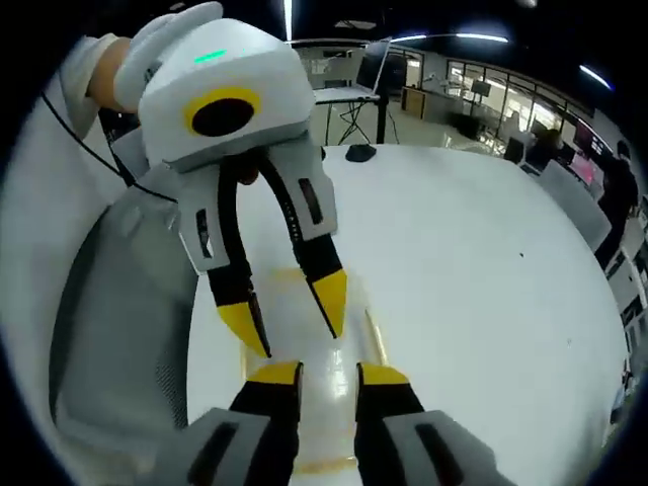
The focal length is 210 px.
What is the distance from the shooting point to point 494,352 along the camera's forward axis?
193mm

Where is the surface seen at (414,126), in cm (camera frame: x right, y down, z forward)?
(171.4, -252.3, 324.9)

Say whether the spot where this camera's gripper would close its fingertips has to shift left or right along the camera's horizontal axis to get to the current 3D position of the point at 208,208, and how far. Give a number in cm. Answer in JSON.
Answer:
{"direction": "left", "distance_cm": 7.6}

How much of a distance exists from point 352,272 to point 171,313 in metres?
0.274

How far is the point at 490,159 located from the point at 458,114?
15.439 ft

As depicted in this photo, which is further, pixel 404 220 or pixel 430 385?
pixel 404 220

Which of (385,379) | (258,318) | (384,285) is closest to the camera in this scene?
(385,379)

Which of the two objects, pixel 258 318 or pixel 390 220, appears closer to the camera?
pixel 258 318

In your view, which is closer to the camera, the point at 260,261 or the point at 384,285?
the point at 384,285

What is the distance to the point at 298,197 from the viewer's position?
11.2 cm

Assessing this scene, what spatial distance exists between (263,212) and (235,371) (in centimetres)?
28.1

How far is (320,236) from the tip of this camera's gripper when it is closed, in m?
0.069

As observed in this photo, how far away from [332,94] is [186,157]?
77.8 cm

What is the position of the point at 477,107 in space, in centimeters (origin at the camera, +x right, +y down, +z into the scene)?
(340.6, -335.7, 292.5)

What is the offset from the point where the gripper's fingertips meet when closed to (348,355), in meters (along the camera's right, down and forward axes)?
(0.015, 0.053, 0.089)

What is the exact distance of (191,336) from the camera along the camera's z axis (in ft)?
0.754

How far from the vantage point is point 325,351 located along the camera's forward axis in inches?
8.68

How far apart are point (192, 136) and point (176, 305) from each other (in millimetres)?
285

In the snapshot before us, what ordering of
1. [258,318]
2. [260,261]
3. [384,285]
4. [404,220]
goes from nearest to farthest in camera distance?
[258,318]
[384,285]
[260,261]
[404,220]

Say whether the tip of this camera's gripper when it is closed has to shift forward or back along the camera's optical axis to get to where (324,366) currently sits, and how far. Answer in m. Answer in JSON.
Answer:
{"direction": "forward", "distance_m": 0.082}

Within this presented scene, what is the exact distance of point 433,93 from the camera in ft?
10.497

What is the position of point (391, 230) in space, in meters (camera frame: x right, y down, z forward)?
(0.110, -0.045, 0.339)

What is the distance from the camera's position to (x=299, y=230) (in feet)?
0.383

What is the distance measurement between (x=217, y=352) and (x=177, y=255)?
0.182 m

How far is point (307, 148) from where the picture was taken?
107mm

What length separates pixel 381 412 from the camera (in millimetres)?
64

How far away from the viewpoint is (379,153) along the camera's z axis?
1.797 ft
